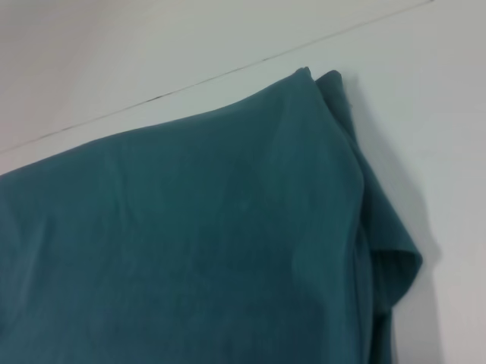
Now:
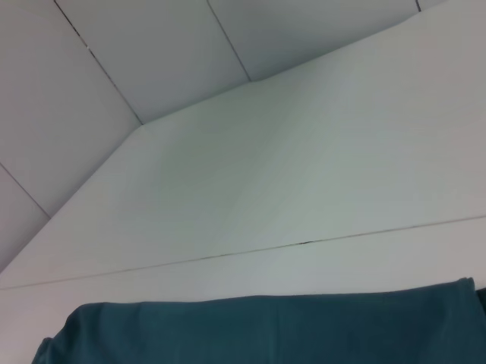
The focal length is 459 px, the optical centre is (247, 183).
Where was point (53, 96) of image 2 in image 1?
out of view
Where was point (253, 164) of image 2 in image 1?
[92, 24]
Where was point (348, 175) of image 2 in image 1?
[196, 19]
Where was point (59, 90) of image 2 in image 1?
out of view
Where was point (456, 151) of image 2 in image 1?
out of view
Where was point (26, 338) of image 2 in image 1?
out of view
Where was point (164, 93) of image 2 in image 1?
out of view
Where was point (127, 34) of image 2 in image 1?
out of view
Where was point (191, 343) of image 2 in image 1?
[35, 228]
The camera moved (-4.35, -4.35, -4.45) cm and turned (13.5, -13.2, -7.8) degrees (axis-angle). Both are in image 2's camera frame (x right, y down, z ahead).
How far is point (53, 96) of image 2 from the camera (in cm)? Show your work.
Match in image 1: out of view, so can't triangulate
Depth ≈ 110.3 cm
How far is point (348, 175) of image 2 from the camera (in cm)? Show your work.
Match in image 1: (196, 19)
Lens distortion: small
Corrected for the turn = (196, 19) rotated by (-13.5, 13.2, 7.8) degrees = (317, 135)
Disparity in y = 135 - 175 = -40 px
Pixels from centre = 135 - 183 = -48 px
Depth = (focal length × move down - pixels from centre × move ahead) / disparity = (459 × (-4.35) - (-48) × (-4.45)) / (-40) = (-1996.65 - 213.6) / (-40) = -2210.25 / (-40) = 55.3 cm
